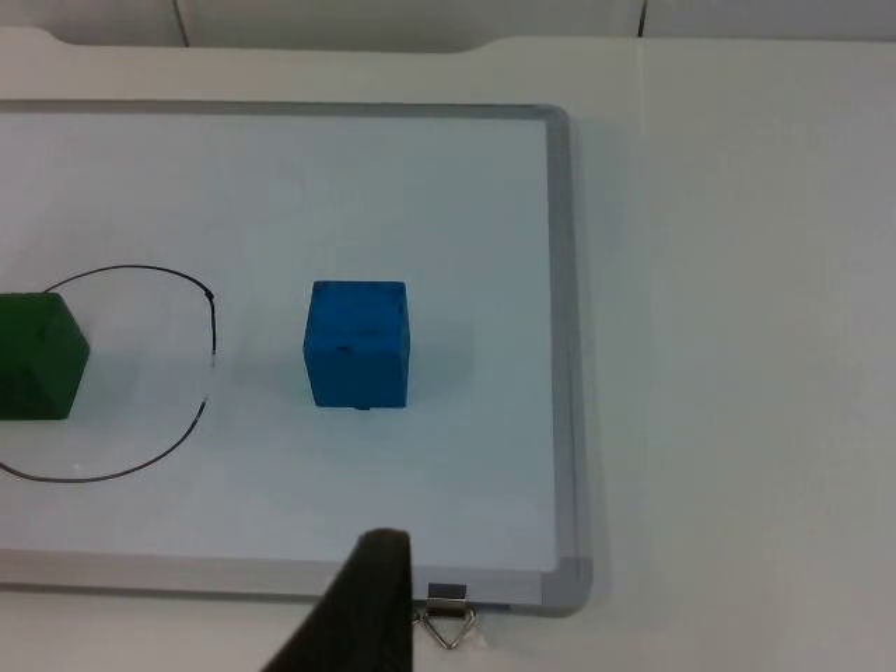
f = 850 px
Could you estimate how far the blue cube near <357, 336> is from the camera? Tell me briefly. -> 425 millimetres or so.
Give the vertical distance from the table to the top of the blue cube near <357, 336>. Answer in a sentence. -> Its top is 61 millimetres up.
